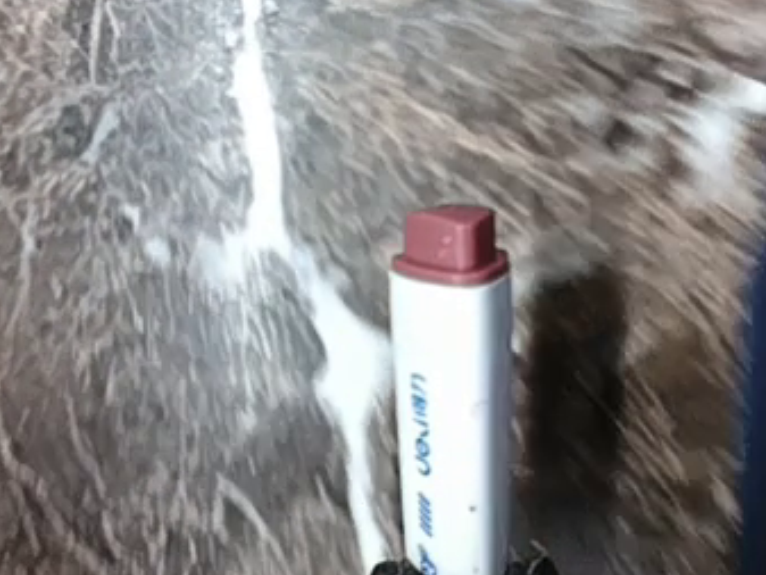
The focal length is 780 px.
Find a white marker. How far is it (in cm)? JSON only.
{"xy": [451, 273], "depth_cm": 7.8}
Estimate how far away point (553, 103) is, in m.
0.12
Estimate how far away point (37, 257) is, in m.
0.13
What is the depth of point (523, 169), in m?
0.12
